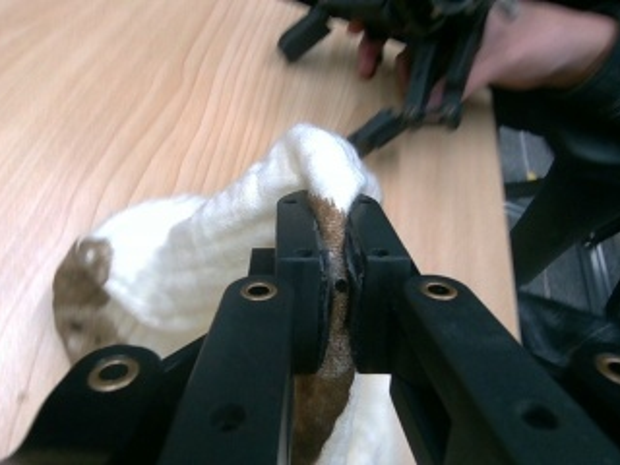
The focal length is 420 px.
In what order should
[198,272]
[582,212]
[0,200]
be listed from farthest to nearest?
[582,212] > [0,200] > [198,272]

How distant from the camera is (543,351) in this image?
34.8 cm

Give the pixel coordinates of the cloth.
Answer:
(196, 245)

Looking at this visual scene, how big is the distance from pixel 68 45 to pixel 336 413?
287 mm

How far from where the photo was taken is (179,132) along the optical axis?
254 mm

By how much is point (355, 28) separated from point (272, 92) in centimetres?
7.7

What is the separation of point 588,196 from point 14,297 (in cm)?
43.2

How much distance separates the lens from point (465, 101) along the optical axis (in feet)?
1.202

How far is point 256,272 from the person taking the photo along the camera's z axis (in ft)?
0.293

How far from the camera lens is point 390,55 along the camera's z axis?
36.5 centimetres

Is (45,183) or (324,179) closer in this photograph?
(324,179)

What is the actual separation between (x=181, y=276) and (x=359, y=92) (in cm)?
23.0

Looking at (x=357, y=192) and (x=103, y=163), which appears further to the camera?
(x=103, y=163)

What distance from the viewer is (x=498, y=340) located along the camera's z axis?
6.3 cm

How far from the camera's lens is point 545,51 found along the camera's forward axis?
28.2 centimetres

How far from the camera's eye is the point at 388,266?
0.081 m

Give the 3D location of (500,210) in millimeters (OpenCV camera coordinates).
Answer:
(136, -16, 305)

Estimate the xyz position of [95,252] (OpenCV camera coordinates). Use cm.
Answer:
(-8.4, 0.8, 16.2)
